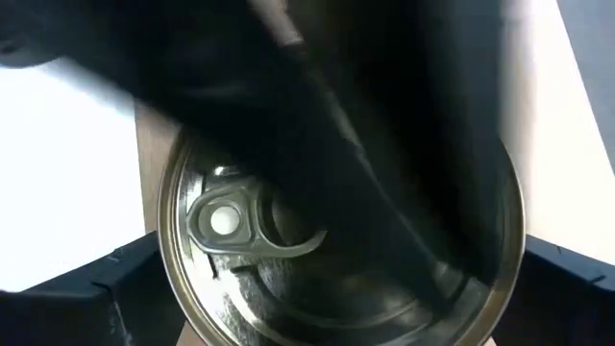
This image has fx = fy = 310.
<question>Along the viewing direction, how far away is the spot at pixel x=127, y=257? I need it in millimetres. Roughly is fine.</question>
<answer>69 mm or so.</answer>
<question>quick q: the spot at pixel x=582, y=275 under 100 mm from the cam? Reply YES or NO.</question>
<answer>YES</answer>
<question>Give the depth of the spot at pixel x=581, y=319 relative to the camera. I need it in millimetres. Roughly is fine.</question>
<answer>Close to 61 mm.</answer>
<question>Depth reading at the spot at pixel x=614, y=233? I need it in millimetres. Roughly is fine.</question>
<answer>125 mm.</answer>
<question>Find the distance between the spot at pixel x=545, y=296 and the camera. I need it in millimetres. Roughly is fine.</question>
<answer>Looks like 68 mm.</answer>
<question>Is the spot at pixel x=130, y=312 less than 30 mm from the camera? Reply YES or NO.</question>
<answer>NO</answer>
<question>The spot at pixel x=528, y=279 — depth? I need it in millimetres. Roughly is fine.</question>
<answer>Close to 72 mm.</answer>
